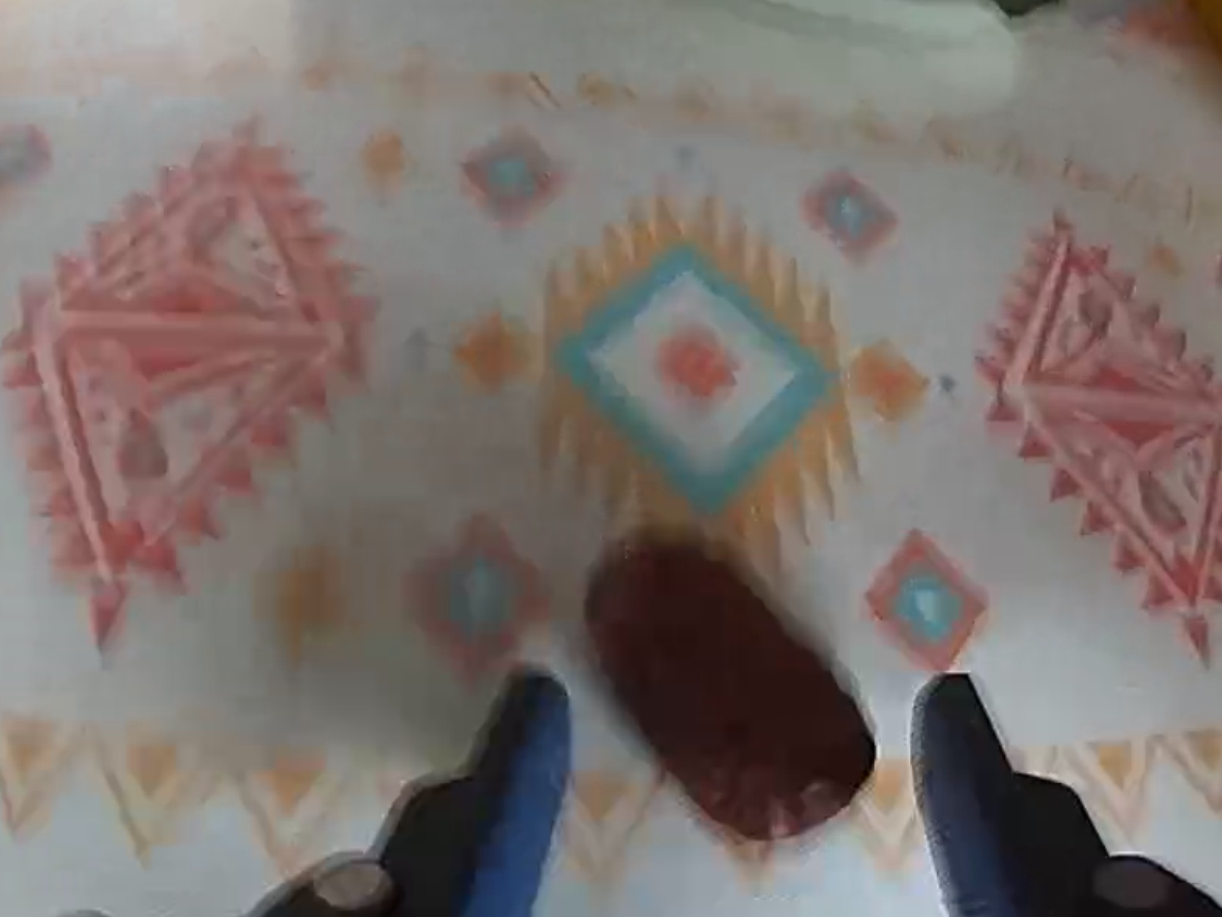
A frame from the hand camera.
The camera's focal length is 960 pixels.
- the red date seen at (727, 685) measured length: 4cm
- measured depth of the table seen at (282, 646): 12cm
- straight-line distance the red date seen at (727, 685) to the table seen at (282, 646): 6cm
